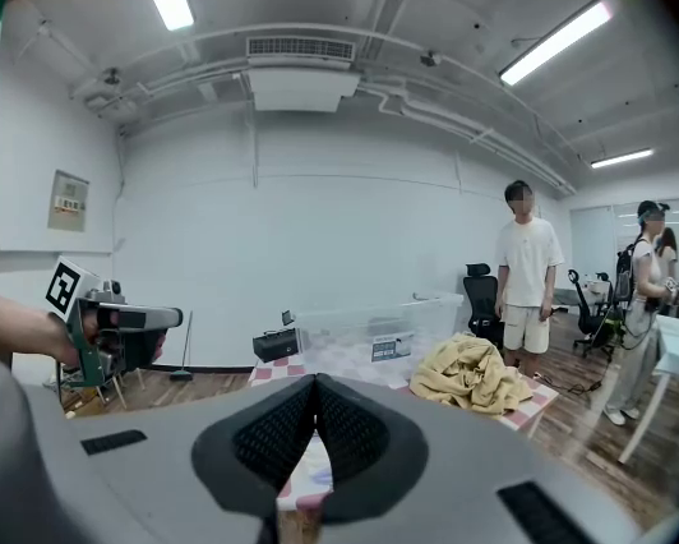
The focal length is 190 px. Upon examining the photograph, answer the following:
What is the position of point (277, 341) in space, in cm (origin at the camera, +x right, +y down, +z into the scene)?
(-27.9, 31.8, 81.7)

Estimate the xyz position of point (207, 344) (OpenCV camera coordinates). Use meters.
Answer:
(-1.412, 0.775, 1.710)

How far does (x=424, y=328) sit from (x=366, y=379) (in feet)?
0.84

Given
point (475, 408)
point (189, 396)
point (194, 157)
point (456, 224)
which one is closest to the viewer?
point (475, 408)

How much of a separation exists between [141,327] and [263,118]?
8.304ft

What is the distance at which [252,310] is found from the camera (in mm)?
1823

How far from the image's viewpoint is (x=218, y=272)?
173.1cm

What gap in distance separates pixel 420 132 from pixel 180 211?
10.226 feet

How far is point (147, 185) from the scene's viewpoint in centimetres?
147.8

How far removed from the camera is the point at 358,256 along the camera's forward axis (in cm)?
206.5

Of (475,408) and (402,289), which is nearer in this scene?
(475,408)

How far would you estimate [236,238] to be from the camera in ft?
5.80

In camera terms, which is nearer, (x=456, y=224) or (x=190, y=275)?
(x=190, y=275)

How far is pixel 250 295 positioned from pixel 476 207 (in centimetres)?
317.0

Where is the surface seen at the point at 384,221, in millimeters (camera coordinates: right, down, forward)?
(511, -564, 2130)

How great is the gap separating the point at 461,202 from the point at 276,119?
8.363 ft

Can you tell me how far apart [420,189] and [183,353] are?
339.0 cm

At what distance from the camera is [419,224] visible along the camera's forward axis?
2.23 meters

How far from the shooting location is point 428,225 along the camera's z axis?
88.96 inches

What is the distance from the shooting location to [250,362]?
183.6 cm

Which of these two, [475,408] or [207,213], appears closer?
[475,408]

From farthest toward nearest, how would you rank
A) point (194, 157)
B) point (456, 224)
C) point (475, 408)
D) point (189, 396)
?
point (456, 224) > point (194, 157) > point (189, 396) > point (475, 408)

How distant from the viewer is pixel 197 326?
1677 mm
